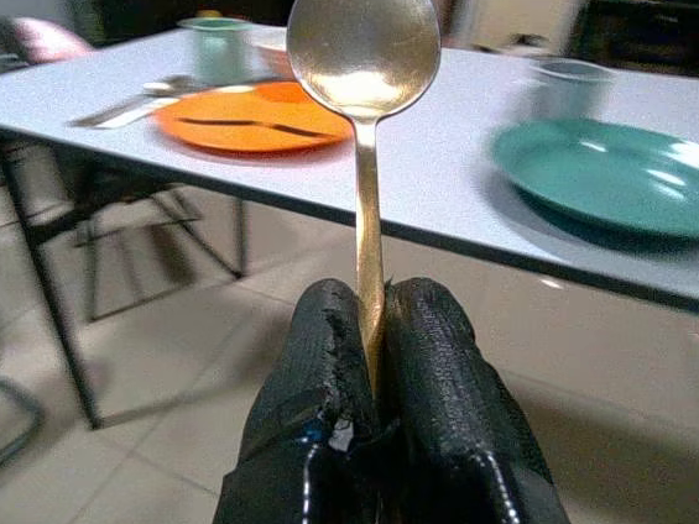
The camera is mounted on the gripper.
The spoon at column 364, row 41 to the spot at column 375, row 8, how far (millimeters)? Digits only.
10
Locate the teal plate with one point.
column 610, row 177
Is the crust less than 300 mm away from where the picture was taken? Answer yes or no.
not in this picture
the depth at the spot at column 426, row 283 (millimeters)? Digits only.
90
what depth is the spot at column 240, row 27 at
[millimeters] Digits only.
650
